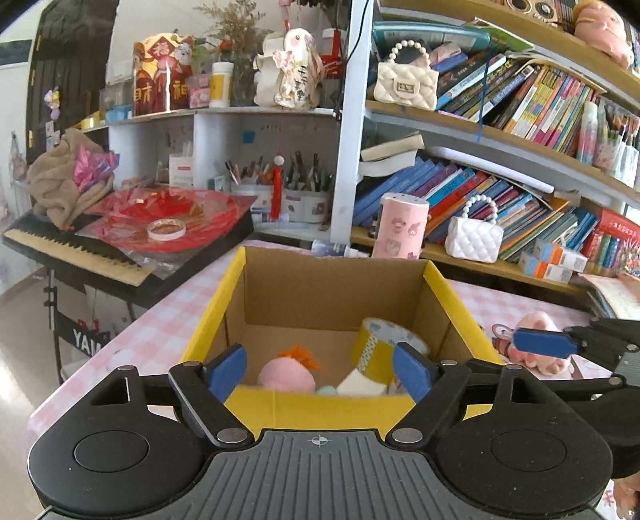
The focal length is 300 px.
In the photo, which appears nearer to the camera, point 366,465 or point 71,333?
point 366,465

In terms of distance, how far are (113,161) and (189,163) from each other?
0.32 m

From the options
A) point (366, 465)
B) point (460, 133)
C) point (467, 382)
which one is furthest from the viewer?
point (460, 133)

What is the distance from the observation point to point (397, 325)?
1.290 feet

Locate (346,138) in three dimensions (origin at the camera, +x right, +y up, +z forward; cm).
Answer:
(4.8, 26.2, 52.7)

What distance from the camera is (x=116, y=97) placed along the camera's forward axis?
69.6 centimetres

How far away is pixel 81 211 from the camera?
24.75 inches

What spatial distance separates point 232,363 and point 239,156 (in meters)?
0.90

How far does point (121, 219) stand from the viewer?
55.3cm

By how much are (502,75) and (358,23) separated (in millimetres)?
320

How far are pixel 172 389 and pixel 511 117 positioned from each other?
716 millimetres

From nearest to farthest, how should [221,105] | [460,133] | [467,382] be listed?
[467,382], [460,133], [221,105]

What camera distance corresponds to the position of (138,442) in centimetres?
5.0

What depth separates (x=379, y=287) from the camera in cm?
36.6

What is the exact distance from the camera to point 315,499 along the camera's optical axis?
42mm

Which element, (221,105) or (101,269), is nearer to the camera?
(101,269)

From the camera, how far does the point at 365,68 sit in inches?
18.05

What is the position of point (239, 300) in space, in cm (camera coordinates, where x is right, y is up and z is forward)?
(-9.4, -2.8, 33.2)

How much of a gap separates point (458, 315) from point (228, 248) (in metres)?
0.47

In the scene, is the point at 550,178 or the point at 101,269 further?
the point at 550,178

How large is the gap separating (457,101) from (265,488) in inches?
26.16

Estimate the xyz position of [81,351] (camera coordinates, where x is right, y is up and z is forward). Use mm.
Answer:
(-882, -279, 810)

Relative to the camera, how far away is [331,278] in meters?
0.36
